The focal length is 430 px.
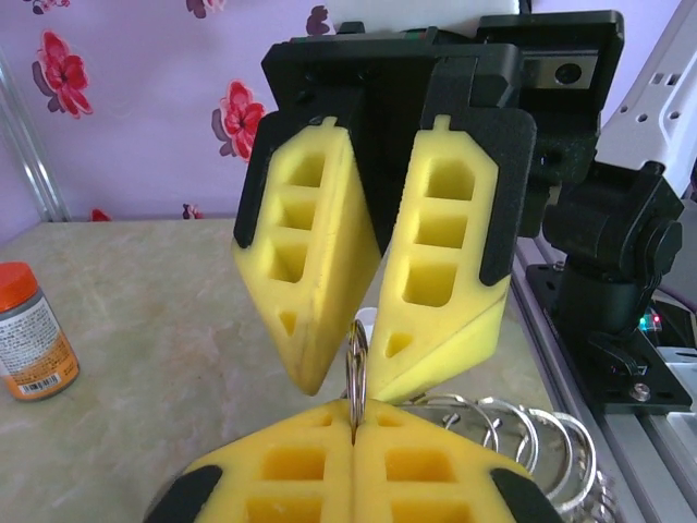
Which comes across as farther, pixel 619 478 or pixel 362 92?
pixel 619 478

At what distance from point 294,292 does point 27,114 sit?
79.7 centimetres

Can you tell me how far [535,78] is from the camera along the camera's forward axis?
111 millimetres

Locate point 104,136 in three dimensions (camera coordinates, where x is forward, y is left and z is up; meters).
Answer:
(0.685, 0.395, 0.201)

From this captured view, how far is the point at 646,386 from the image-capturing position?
31.2 centimetres

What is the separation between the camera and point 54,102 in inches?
26.12

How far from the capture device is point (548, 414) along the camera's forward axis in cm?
30.9

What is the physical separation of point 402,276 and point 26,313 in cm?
35.3

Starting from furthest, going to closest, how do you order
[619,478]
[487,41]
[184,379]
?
1. [184,379]
2. [619,478]
3. [487,41]

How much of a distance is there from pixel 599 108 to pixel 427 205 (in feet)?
0.20

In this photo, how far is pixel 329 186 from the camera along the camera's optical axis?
104mm

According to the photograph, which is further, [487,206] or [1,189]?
[1,189]

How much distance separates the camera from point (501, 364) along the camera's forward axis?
362 millimetres

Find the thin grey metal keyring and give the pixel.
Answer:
[354,365]

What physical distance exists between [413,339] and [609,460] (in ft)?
0.91

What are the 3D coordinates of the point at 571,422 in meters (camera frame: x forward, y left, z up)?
(0.304, -0.160, -0.115)

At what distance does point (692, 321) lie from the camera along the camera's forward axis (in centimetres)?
39.0

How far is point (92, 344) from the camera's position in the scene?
0.42 metres
